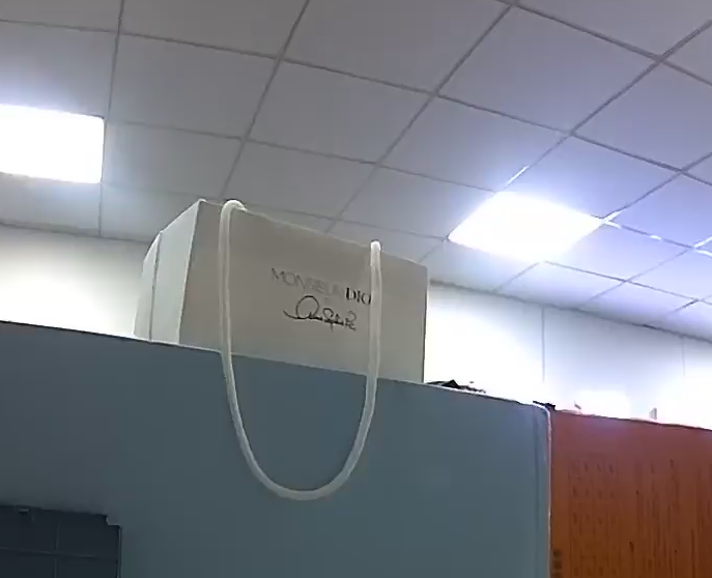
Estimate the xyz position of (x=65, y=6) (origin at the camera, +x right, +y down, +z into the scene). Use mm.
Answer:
(-1003, -1002, 2419)

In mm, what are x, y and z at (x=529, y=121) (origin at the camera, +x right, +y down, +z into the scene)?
(663, -679, 2980)

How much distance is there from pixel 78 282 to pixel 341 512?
389.2 cm

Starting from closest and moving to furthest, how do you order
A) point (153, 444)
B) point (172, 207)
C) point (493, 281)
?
point (153, 444)
point (172, 207)
point (493, 281)

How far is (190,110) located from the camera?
303.6cm

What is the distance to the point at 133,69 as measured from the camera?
9.078 feet

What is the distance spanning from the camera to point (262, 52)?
2.68 meters

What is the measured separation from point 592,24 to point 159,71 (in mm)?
1546

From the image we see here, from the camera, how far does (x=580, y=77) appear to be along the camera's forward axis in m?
2.67

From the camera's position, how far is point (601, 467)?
1.605 feet

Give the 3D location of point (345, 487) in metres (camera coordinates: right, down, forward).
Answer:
(-0.006, 0.099, 0.382)

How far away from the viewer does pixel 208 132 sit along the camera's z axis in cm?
318.6

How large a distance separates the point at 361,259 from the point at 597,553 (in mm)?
243

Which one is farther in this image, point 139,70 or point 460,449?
point 139,70

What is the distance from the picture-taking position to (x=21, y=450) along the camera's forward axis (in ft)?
1.06

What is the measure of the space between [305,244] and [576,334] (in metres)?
4.46

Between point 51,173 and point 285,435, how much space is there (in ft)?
11.40

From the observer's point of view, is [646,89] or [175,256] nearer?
[175,256]

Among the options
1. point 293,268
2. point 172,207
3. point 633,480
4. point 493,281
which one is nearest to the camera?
point 293,268

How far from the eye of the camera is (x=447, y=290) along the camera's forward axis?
4.53 metres

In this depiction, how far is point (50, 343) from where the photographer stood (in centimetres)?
34.7

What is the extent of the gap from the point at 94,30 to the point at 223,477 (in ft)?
8.43
